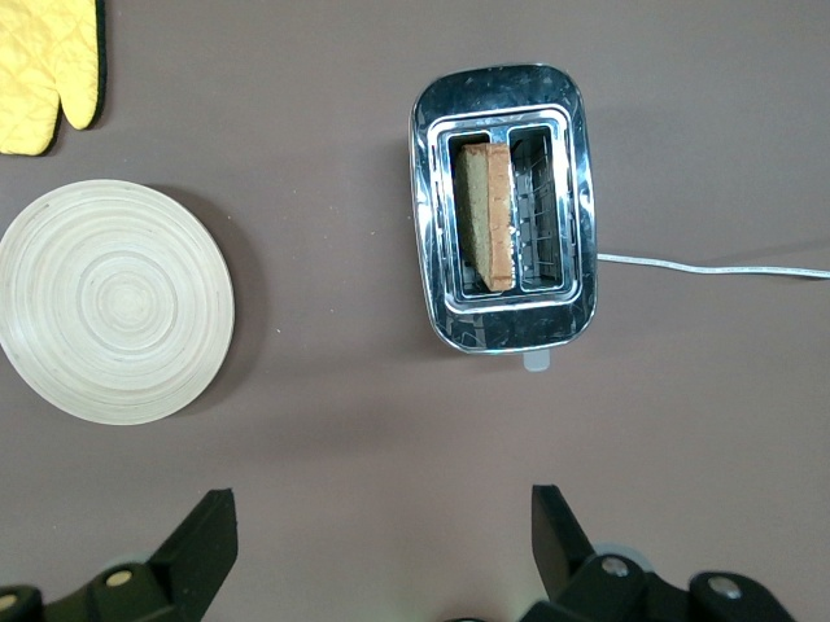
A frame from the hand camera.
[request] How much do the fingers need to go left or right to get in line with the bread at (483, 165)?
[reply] right by 6.4 cm
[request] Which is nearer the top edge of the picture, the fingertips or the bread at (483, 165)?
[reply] the bread at (483, 165)
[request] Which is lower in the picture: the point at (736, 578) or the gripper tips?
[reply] the point at (736, 578)
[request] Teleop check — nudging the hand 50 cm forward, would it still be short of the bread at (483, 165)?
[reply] no
